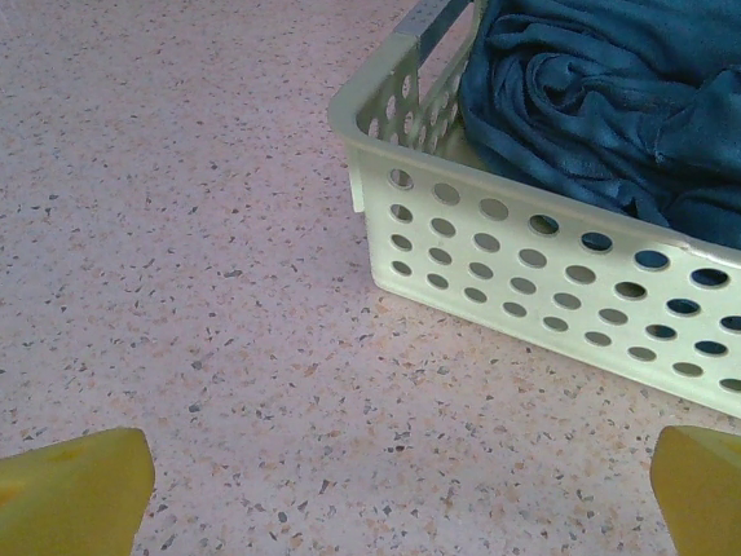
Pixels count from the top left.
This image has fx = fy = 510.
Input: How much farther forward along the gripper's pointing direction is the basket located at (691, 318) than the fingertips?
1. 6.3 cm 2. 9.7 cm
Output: 1
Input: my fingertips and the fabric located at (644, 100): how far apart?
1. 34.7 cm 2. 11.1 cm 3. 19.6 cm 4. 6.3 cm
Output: 3
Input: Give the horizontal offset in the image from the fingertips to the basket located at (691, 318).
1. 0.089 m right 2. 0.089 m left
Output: 1
